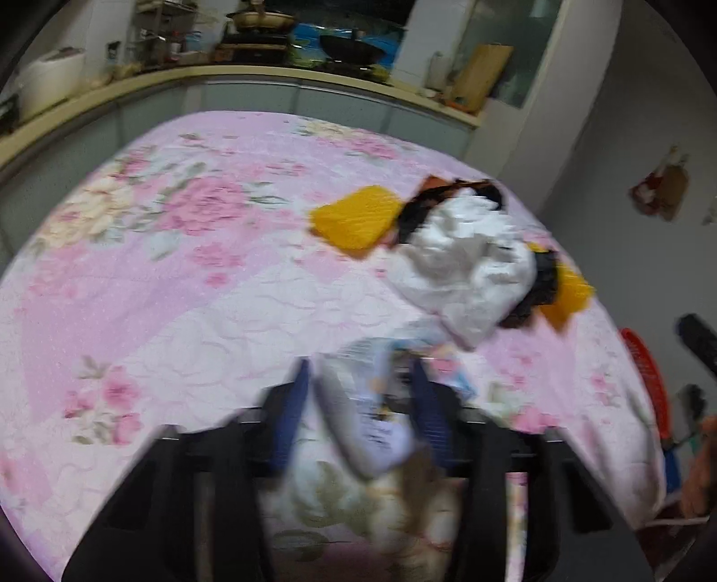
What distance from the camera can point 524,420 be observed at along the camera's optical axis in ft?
0.419

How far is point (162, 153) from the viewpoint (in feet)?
0.723

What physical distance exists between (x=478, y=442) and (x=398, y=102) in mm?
1124

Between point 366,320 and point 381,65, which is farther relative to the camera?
point 381,65

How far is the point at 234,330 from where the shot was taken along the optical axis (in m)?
0.124

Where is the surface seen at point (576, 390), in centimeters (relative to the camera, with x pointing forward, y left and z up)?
(15.4, -16.8, -7.2)

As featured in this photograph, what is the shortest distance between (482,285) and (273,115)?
42.3 cm

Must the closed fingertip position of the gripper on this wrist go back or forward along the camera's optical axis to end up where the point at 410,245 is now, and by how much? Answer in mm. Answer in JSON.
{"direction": "forward", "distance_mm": 47}

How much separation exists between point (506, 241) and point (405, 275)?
6.7cm

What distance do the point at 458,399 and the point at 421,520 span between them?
0.056 metres

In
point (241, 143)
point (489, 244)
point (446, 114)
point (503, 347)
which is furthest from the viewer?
point (446, 114)

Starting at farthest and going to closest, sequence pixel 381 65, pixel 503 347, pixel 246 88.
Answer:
pixel 381 65, pixel 246 88, pixel 503 347

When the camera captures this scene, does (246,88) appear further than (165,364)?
Yes

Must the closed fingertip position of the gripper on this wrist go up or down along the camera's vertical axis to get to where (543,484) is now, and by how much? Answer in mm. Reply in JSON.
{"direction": "down", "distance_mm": 17}

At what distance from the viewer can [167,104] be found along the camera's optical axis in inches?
22.59

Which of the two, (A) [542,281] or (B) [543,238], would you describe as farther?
(B) [543,238]

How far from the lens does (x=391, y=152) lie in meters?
0.371

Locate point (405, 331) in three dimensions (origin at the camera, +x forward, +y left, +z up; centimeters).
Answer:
(14.6, -2.5, -1.8)

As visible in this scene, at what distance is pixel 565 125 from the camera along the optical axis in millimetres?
676

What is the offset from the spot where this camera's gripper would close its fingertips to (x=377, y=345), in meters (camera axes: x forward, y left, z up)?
(-0.013, -0.009, 0.014)

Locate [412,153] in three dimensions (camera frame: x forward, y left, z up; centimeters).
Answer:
(39.9, -8.8, 23.2)

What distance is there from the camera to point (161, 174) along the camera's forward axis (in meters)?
0.194

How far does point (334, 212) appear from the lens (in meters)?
0.184

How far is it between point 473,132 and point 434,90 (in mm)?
478

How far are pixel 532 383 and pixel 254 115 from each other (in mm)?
484

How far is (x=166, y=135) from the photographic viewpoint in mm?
253

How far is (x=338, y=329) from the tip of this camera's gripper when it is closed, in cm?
2.4
